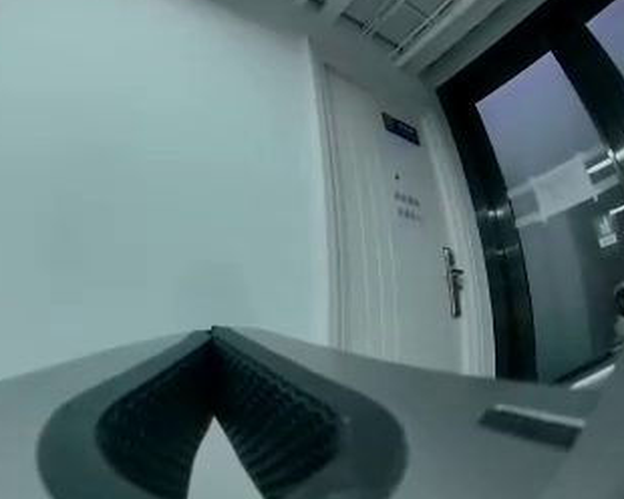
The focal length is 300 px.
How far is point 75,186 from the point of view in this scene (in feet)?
2.066

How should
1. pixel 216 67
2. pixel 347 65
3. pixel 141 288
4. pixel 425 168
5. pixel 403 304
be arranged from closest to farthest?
1. pixel 141 288
2. pixel 216 67
3. pixel 403 304
4. pixel 347 65
5. pixel 425 168

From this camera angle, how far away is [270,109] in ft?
3.716

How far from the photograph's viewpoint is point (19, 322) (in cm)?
50.2

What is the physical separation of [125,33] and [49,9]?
0.331 metres

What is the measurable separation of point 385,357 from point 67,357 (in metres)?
1.101

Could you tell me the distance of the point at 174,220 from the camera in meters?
0.800

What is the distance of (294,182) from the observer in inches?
43.94

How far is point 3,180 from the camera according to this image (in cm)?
50.0

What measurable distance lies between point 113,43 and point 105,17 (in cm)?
16.0

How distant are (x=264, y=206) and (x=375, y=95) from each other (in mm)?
1144

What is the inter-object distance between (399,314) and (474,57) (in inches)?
77.11

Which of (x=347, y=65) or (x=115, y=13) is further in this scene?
(x=347, y=65)

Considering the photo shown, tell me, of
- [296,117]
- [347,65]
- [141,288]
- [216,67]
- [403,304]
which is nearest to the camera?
[141,288]

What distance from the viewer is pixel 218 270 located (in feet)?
2.815

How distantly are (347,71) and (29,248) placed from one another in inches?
67.53

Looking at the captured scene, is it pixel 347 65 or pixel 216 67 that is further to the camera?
pixel 347 65

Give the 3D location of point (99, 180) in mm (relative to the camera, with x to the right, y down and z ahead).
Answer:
(-574, -174, 676)

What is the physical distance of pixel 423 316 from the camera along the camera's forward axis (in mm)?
1463

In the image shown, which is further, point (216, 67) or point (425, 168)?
point (425, 168)

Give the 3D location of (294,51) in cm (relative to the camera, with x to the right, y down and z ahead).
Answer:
(-3.4, -98.5, 133.9)

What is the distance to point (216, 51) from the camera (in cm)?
103.3

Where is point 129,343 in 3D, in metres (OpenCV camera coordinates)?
(-0.430, 0.255, 0.667)
